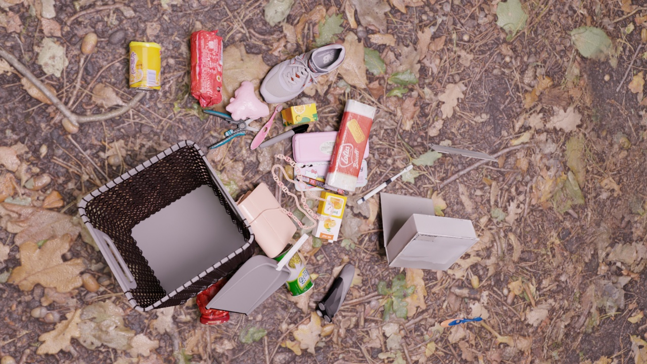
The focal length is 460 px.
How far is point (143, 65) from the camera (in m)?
1.002
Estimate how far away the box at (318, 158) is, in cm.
119.1
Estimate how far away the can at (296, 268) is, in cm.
116.4
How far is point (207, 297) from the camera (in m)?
1.052
